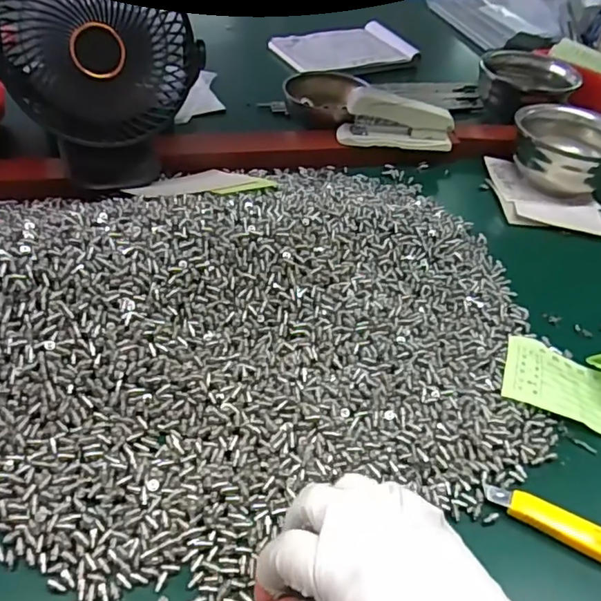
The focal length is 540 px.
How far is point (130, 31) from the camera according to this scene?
475 millimetres

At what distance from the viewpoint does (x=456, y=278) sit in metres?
0.465

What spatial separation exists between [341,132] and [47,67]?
0.296 meters

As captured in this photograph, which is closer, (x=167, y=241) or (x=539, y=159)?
(x=167, y=241)

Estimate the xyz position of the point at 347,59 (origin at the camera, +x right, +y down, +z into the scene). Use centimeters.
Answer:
(7.1, -36.1, 81.4)

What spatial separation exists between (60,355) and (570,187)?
0.518 meters

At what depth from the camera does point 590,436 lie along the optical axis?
36.7 centimetres

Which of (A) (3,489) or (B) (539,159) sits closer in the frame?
(A) (3,489)

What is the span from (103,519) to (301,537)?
0.383 ft

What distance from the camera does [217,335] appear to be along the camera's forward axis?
0.388 meters

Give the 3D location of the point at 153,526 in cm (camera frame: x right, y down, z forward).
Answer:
(-8.0, 12.2, 29.3)

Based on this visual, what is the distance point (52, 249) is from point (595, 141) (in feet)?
1.794

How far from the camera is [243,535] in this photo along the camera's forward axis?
0.973 ft

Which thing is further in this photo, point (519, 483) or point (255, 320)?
point (255, 320)

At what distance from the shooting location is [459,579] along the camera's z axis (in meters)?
0.238

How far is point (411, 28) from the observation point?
3.577 ft

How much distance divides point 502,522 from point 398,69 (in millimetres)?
733

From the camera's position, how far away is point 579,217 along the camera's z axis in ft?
1.855

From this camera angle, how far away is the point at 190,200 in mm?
452

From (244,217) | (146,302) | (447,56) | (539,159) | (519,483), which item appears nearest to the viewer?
(519,483)

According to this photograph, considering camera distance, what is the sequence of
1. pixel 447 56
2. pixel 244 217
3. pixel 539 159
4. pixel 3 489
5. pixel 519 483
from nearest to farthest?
pixel 3 489, pixel 519 483, pixel 244 217, pixel 539 159, pixel 447 56

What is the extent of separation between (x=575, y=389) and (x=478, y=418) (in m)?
0.085

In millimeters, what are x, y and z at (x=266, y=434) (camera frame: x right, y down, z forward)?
(-21, 83, 336)
